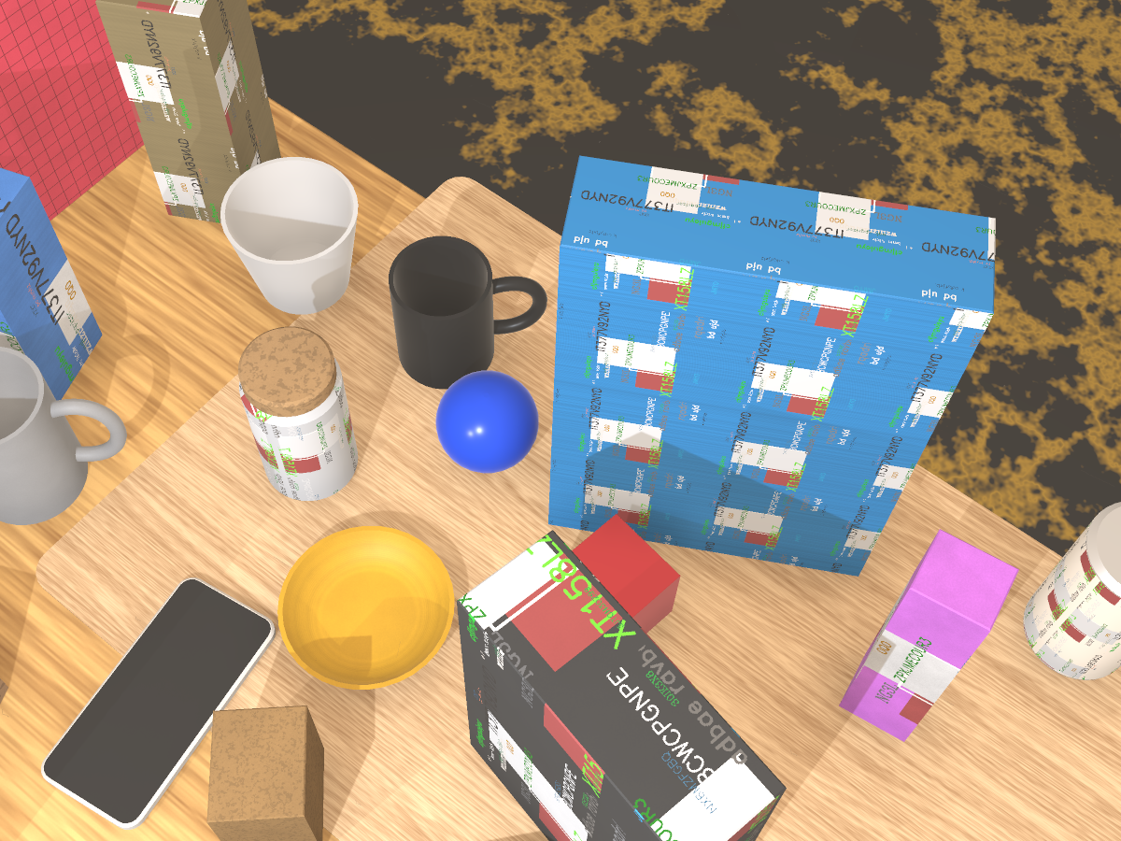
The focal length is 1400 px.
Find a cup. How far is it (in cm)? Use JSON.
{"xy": [293, 228], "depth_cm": 100.5}
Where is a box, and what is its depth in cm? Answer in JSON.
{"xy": [266, 776], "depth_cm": 74.4}
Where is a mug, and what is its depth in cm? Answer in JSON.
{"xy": [43, 444], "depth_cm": 85.1}
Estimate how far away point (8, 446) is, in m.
0.83
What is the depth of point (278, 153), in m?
1.05
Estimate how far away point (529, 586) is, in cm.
65.1
